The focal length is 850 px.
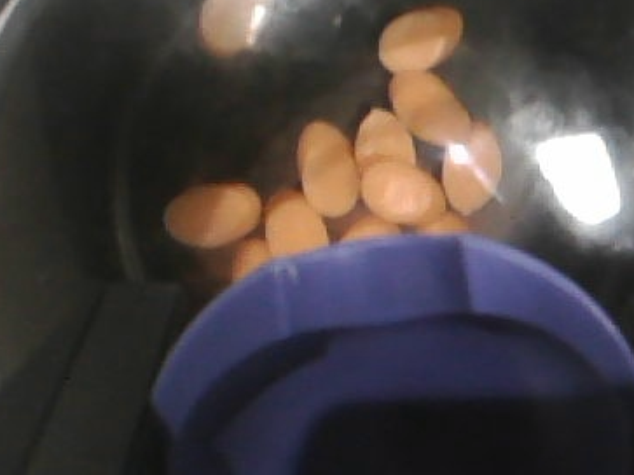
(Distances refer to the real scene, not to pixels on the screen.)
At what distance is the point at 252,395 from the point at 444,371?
0.02m

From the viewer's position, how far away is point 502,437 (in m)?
0.09

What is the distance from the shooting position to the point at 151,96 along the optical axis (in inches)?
9.05

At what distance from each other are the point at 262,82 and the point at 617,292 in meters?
0.11

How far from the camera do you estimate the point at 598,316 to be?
3.46 inches

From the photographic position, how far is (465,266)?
87 mm

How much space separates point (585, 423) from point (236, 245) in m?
0.17

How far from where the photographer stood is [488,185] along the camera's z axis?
0.24 metres

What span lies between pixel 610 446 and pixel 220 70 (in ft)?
0.55

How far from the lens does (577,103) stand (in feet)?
0.74

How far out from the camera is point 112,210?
234mm

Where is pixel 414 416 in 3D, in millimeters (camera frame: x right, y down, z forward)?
(10, 18, 90)

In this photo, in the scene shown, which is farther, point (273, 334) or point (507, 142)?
point (507, 142)

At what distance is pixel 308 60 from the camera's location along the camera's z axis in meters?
0.24

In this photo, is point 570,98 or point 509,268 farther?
point 570,98

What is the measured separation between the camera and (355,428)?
9.1 centimetres

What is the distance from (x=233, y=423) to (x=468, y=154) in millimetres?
161

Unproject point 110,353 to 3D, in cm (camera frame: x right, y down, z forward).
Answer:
(-2.2, 1.2, 9.7)

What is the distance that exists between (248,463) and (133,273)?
156 millimetres

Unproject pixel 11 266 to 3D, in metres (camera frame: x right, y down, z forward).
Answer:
(-0.060, 0.005, 0.179)

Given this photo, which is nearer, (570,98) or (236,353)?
(236,353)
